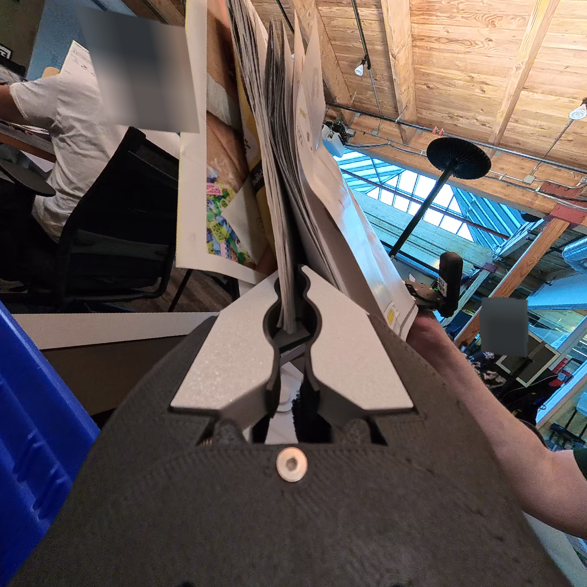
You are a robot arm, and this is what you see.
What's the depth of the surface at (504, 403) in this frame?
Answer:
1797 mm.
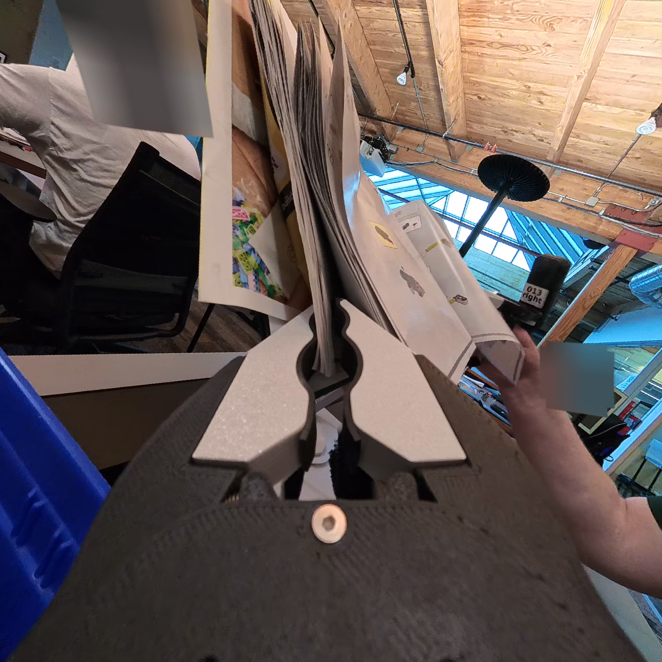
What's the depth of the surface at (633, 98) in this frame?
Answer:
2416 mm.
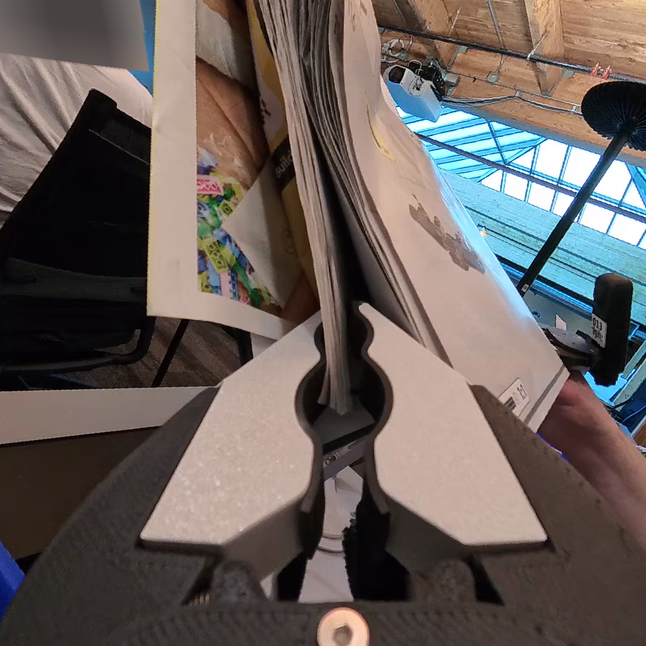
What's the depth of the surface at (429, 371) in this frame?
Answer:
97 mm.
